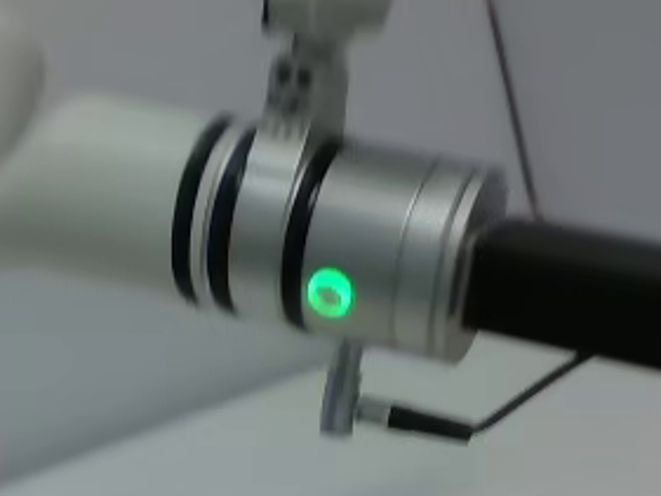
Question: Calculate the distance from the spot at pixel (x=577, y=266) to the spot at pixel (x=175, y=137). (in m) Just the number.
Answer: 0.134

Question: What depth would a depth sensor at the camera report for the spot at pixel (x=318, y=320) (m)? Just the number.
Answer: 0.460

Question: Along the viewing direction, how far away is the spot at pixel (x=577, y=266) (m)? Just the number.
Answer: 0.435

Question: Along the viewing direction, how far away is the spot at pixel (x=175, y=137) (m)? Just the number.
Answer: 0.464

